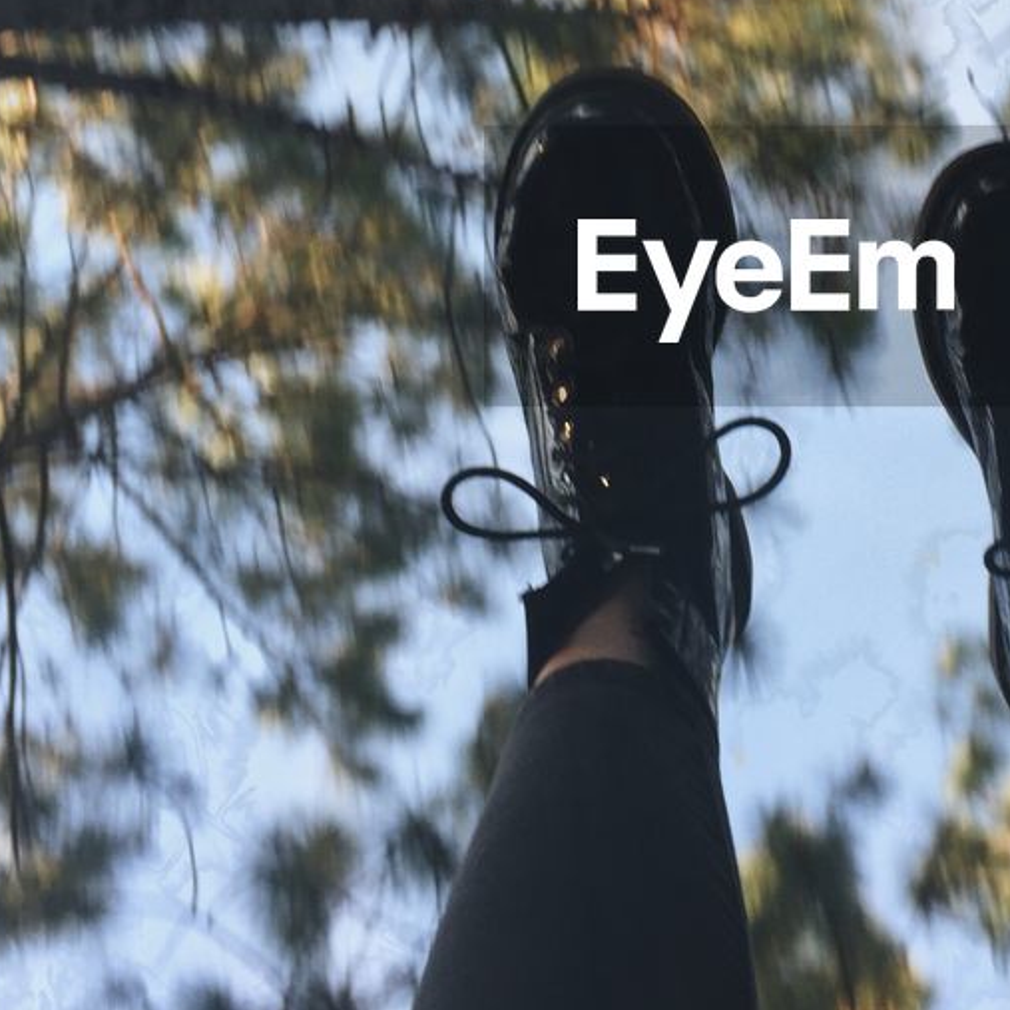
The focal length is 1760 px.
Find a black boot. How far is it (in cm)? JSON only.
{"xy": [618, 377], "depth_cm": 68.8}
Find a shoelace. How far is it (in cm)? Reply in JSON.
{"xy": [594, 530], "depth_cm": 62.0}
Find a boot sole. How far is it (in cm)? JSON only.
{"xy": [704, 202], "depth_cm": 75.8}
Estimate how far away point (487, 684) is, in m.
0.781
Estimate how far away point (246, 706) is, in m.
0.780
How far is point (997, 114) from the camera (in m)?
0.820
